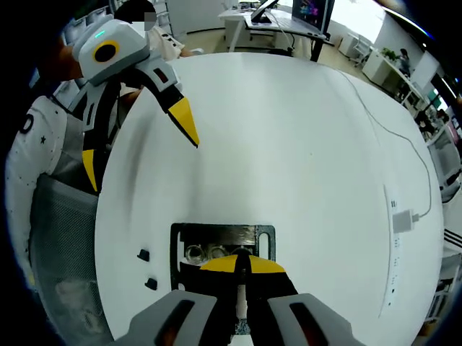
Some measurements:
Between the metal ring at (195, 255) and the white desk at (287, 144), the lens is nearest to the metal ring.
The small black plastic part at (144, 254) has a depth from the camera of 7 inches.
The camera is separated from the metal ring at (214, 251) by 5 inches.
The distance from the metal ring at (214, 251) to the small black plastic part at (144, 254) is 5 inches.
